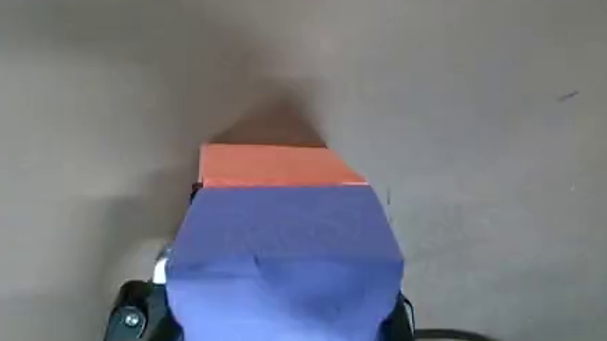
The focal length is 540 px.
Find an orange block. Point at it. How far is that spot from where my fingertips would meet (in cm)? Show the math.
Where the fingertips would meet: at (292, 306), depth ≈ 15.6 cm
Orange block: at (229, 164), depth ≈ 21.6 cm
Ahead = object depth - fingertip depth = 21.6 - 15.6 = 6.0 cm
Right of the fingertips ≈ -2.9 cm
Down from the fingertips ≈ -3.6 cm
Total distance = sqrt(ahead^2 + right^2 + down^2) = sqrt(6.0^2 + (-2.9)^2 + (-3.6)^2) = 7.6 cm
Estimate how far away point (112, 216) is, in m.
0.246
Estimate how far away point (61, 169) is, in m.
0.238
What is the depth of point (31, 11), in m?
0.223
